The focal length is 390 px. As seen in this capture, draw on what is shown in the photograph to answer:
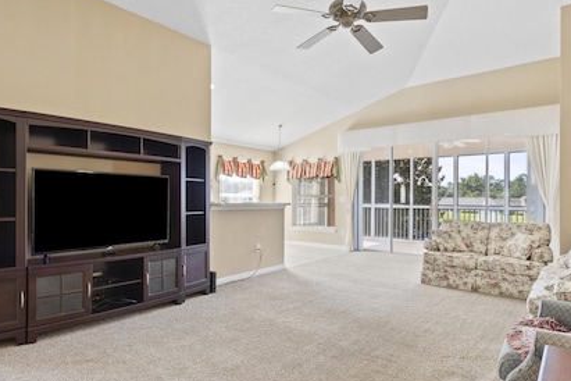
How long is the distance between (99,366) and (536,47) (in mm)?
6977

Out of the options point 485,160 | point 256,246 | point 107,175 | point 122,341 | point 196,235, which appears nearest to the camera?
point 122,341

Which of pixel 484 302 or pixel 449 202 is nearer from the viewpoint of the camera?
pixel 484 302

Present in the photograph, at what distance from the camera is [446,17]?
206 inches

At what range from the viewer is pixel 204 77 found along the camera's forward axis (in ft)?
17.0

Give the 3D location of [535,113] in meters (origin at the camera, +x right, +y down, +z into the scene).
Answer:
(4.10, -1.26, 6.27)

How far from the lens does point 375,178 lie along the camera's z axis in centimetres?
879

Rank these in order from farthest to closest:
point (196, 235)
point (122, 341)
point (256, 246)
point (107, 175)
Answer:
point (256, 246)
point (196, 235)
point (107, 175)
point (122, 341)

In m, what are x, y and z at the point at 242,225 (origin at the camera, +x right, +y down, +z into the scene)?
(-0.61, 0.52, 5.73)

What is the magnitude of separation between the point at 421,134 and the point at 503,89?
5.26 feet

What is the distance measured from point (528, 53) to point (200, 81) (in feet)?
16.8

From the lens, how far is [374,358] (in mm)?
2926

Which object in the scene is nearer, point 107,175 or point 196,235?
point 107,175

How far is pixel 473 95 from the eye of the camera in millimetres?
7181

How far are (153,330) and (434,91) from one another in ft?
21.9

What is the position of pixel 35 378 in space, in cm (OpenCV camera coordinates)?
(-165, 125, 268)

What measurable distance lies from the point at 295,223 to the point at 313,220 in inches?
21.6

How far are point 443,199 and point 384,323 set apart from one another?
15.2 feet

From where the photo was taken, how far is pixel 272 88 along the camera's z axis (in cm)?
692

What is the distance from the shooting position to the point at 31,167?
3.64m

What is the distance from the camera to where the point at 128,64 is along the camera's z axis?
14.3 ft

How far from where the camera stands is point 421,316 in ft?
12.9
